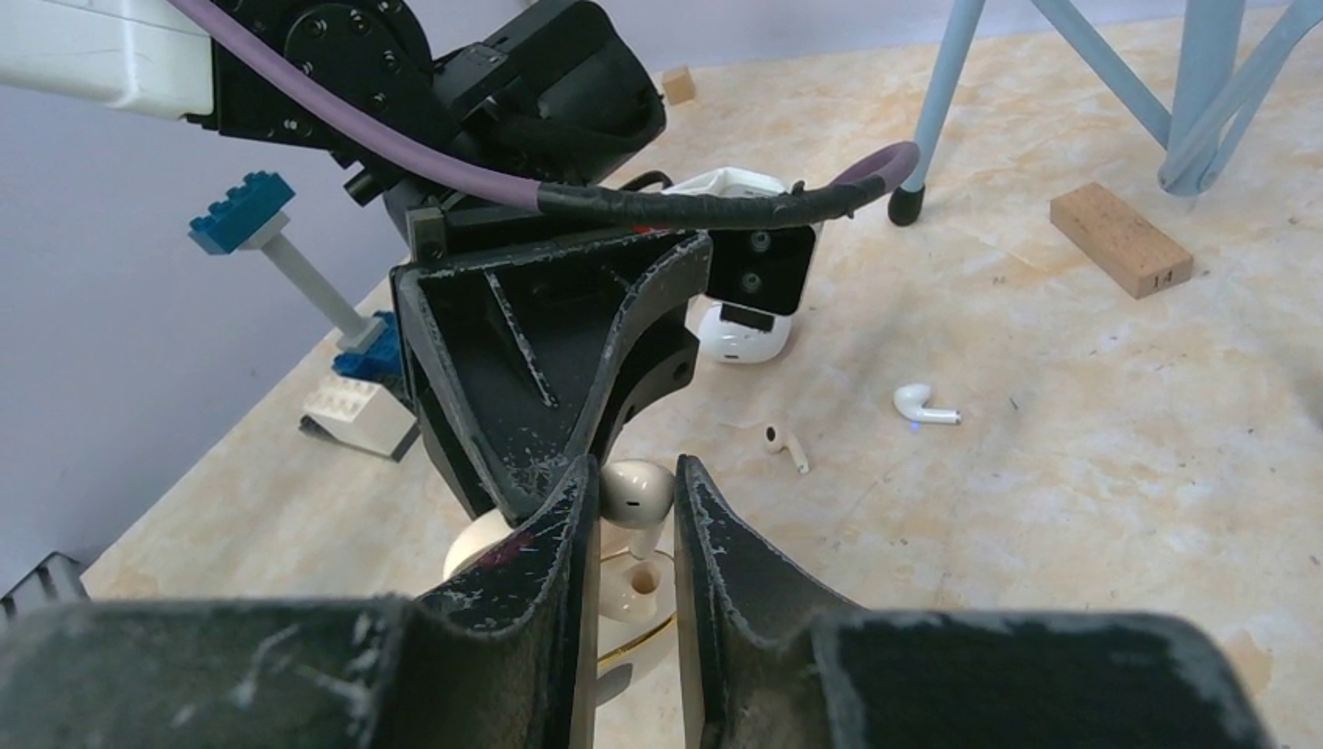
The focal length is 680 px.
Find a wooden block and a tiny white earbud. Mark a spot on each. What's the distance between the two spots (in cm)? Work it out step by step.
Wooden block: at (1122, 242), depth ≈ 32.5 cm
Tiny white earbud: at (779, 440), depth ≈ 33.5 cm
Offset in the image plane ≈ 19.2 cm
Depth offset = 33.5 − 32.5 = 1.0 cm
Total distance = √(offset in the image plane² + depth offset²) = √(19.2² + 1.0²) = 19.2 cm
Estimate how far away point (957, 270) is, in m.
0.376
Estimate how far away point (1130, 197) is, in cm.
36.0
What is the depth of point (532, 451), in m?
0.160
